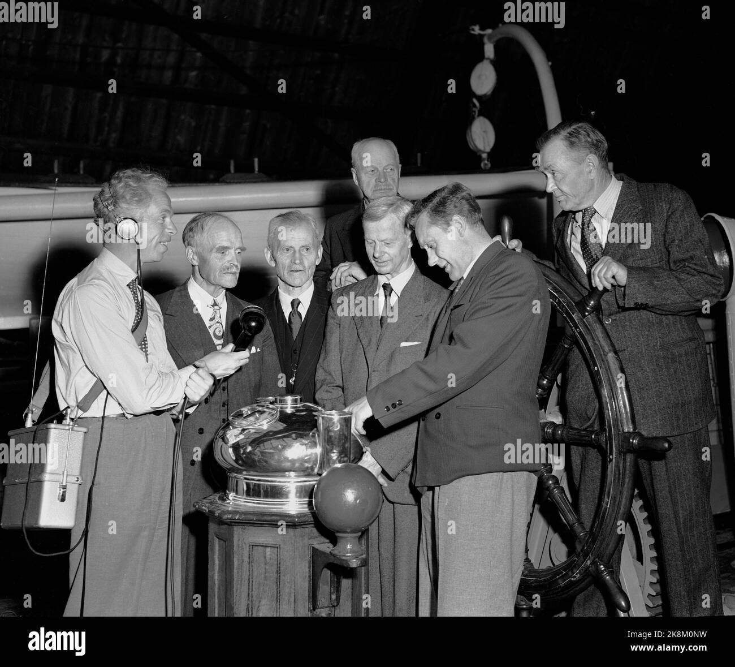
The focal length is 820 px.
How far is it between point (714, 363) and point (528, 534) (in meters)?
1.59

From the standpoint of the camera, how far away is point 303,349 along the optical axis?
8.71 feet

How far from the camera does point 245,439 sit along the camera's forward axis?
1.86 metres

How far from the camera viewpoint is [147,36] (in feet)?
24.4

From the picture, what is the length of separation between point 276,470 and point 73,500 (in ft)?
1.79

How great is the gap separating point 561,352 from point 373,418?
572 millimetres

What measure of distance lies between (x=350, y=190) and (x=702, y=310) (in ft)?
6.62

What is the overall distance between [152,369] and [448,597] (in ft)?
2.97

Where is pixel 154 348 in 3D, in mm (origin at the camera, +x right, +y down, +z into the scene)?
(-569, 41, 2186)

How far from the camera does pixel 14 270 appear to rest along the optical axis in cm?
396

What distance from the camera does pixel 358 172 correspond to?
3043 millimetres

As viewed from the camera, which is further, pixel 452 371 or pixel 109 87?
pixel 109 87

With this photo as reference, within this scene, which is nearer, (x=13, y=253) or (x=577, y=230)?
(x=577, y=230)

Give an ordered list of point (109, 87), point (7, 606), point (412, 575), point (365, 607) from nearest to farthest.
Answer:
point (365, 607)
point (412, 575)
point (7, 606)
point (109, 87)

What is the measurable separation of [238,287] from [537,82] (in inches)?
240

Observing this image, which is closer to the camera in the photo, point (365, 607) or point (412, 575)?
point (365, 607)

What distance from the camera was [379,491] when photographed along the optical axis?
1.71m

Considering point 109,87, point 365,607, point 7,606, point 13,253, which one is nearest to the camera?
point 365,607

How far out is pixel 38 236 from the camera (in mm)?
3902

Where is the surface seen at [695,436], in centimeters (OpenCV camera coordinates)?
(91, 29, 228)

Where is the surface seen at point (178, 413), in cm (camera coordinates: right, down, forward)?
(-54, 23, 232)

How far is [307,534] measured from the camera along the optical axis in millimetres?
1761

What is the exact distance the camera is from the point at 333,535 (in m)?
1.76
